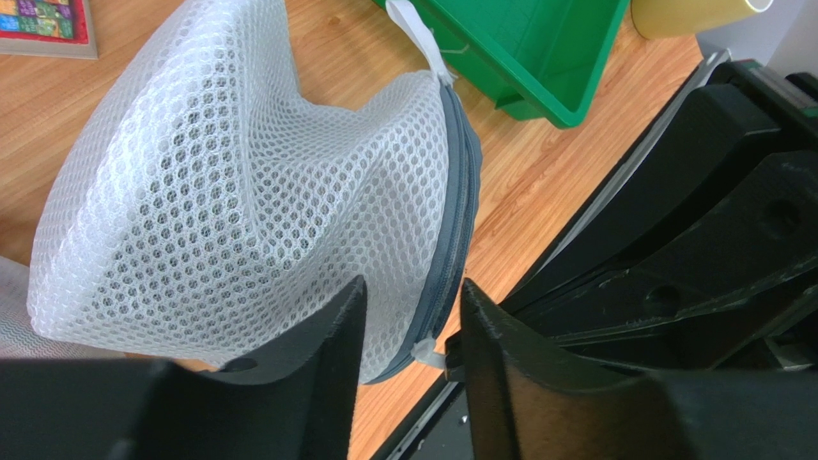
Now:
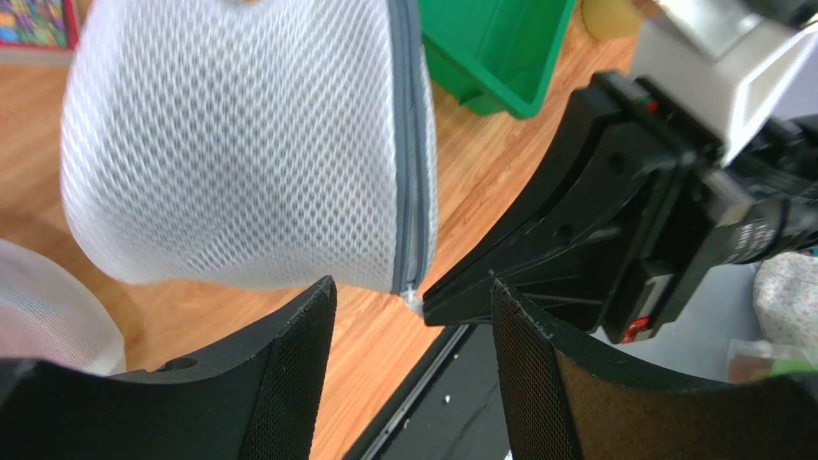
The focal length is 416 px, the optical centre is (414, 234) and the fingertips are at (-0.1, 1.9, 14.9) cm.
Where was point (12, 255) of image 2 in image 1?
[5, 274]
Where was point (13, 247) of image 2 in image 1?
[9, 264]
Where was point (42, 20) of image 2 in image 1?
[47, 7]
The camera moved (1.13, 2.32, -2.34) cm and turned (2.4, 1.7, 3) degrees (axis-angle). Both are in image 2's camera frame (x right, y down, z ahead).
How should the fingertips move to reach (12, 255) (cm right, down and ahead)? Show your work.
In image 1: (5, 274)
Lens distortion: small
With the camera's turn undone = (5, 274) rotated by (-2.4, -1.7, -3) degrees = (-19, 316)
Shift in y = 316 − 255 = 61 px
Pixels from centre = 316 − 234 = 82 px
Depth = (focal length × move down − pixels from centre × move ahead) ÷ shift = (416 × 2.32 − 82 × (-2.34)) ÷ 61 = (965.12 − (-191.88)) ÷ 61 = 1157 ÷ 61 = 19.0 cm
Right of the camera ≈ -18.6 cm
Down from the camera ≈ 1.0 cm
From the fingertips = (right, down, depth) − fingertips = (-18.6, 1.0, 19.0) − (-0.1, 1.9, 14.9) = (-18.5, -0.9, 4.1) cm
Would the fingertips close on that exact spot? no
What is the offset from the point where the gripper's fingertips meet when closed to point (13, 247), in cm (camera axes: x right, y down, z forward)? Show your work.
In image 1: (9, 264)
Lens distortion: small
With the camera's turn undone = (9, 264) rotated by (-2.4, -1.7, -3) degrees = (-15, 305)
Shift in y = 305 − 247 = 58 px
Pixels from centre = 305 − 234 = 71 px
Depth = (focal length × move down − pixels from centre × move ahead) ÷ shift = (416 × 2.32 − 71 × (-2.34)) ÷ 58 = (965.12 − (-166.14)) ÷ 58 = 1131.26 ÷ 58 = 19.5 cm
Right of the camera ≈ -19.0 cm
Down from the camera ≈ 0.6 cm
From the fingertips = (right, down, depth) − fingertips = (-19.0, 0.6, 19.5) − (-0.1, 1.9, 14.9) = (-18.9, -1.3, 4.6) cm
Would the fingertips close on that exact spot? no
